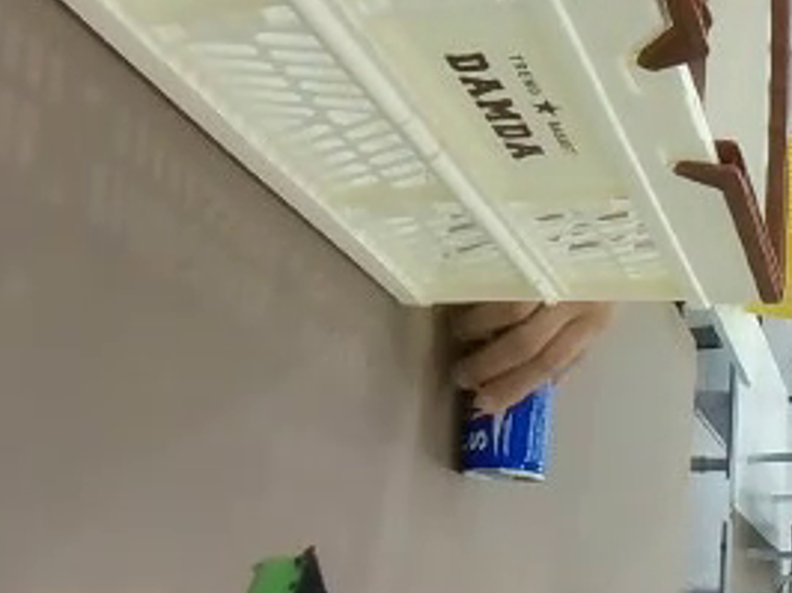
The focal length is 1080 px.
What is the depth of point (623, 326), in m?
1.027
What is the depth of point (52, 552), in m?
0.330
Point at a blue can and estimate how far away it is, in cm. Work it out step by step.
Location: (507, 445)
Edge pixels: (462, 432), (546, 432)
Size in the image = 546 - 462 = 84 px
Real size ≈ 5.1 cm
Depth = focal length · real size / size in the image = 1080 · 5.1 / 84 = 65.6 cm
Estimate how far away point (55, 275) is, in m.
0.339
